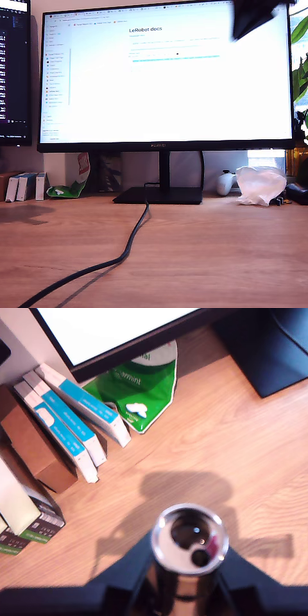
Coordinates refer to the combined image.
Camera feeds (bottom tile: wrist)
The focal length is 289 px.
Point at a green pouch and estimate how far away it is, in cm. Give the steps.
Location: (142, 387)
Edge pixels: (116, 407), (175, 341)
Span in the image = √((175 − 116)² + (407 − 341)²) = 89 px
True span ≈ 10.8 cm
Depth = focal length × true span ÷ span in the image = 289 × 10.8 ÷ 89 = 35.1 cm
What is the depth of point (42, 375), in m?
0.36
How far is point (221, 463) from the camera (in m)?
0.33
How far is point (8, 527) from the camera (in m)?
0.29
